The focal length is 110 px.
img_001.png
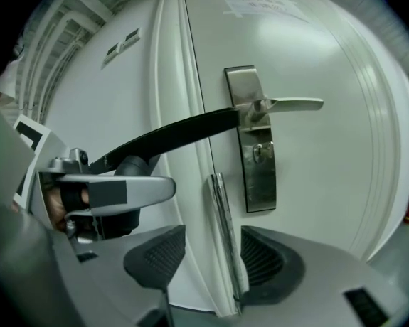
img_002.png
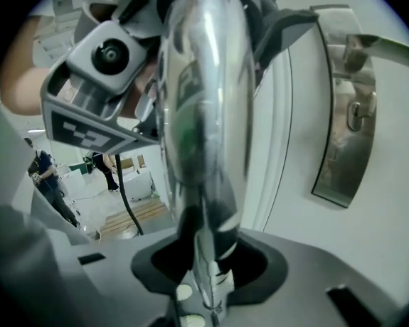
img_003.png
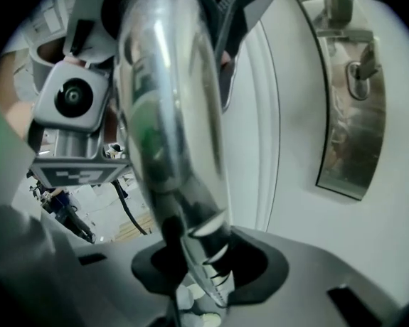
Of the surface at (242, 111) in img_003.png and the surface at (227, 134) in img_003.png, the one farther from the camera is the surface at (227, 134) in img_003.png.
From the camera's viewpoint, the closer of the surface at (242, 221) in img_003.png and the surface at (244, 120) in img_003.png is the surface at (244, 120) in img_003.png.
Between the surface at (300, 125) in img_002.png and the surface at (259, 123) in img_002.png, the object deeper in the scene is the surface at (259, 123) in img_002.png.
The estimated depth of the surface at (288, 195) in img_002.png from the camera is 16.1 cm.
